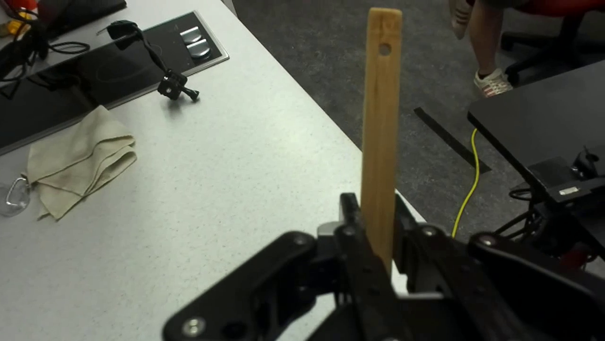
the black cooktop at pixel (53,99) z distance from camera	0.70 metres.
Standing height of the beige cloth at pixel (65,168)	0.03 metres.
